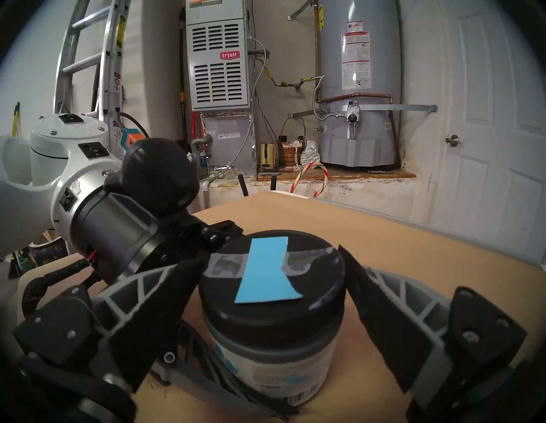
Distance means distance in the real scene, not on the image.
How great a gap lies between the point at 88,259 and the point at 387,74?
1748 millimetres

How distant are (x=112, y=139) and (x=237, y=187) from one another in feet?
2.365

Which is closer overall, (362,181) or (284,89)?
(362,181)

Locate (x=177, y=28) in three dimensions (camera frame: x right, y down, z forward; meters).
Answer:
(-0.733, -1.415, 1.388)

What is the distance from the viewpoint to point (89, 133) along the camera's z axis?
0.160m

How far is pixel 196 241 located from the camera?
0.500ft

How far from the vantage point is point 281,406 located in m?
0.090

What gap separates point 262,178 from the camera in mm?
1386

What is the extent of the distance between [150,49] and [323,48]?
1185 millimetres

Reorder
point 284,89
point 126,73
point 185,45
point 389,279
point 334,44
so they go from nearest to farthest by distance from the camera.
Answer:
point 389,279 → point 126,73 → point 334,44 → point 185,45 → point 284,89

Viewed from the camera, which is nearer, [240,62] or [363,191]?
[240,62]

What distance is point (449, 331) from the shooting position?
0.046 m

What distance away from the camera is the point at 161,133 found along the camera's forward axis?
1.373 metres

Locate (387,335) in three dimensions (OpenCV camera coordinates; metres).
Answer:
(0.043, 0.047, 0.067)

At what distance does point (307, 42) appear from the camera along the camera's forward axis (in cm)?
168.3

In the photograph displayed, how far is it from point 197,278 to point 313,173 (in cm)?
141.1

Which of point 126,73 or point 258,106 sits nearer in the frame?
point 126,73

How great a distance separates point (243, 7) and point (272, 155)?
0.953 metres

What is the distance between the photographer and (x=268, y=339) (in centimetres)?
7.5

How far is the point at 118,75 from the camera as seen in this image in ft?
2.980

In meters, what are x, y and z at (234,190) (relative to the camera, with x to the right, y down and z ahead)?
(-0.228, -0.102, 1.322)

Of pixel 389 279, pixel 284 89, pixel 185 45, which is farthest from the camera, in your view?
pixel 284 89

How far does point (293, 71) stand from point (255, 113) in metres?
0.624
